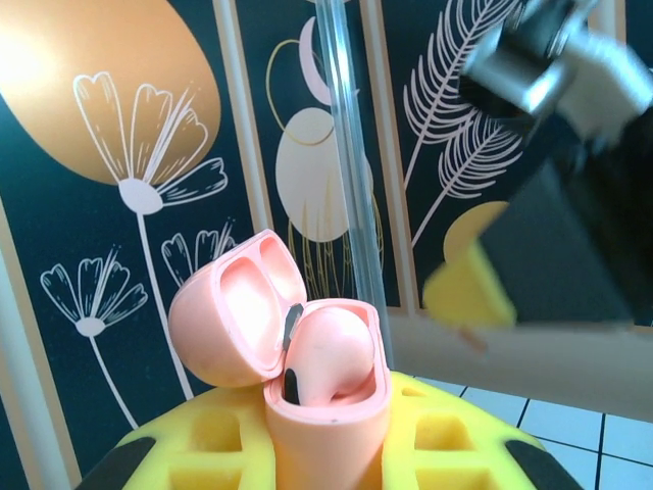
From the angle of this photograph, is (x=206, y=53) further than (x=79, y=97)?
Yes

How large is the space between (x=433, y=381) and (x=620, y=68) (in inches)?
27.08

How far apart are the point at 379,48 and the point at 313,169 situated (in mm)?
255

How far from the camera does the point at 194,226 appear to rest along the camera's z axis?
0.55 m

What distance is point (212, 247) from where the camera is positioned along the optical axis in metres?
0.57

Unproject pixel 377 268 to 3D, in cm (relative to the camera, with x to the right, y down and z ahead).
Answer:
(11.0, 4.5, 84.8)

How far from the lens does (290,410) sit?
0.202 ft

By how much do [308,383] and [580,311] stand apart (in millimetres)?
112

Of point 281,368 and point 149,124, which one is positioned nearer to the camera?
point 281,368

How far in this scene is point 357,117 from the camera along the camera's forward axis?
79.9 cm

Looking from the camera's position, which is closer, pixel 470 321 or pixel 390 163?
pixel 470 321

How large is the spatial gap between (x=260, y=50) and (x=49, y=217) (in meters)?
0.41

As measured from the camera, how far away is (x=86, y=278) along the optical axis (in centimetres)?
44.0

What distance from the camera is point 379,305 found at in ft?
2.77

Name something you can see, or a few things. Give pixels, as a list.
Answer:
- hinged lid (230, 307)

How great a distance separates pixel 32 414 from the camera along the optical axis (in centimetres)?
39.8

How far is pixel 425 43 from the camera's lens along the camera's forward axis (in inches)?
27.18

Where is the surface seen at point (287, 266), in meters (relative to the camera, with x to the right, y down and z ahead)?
(-0.009, 0.005, 0.099)
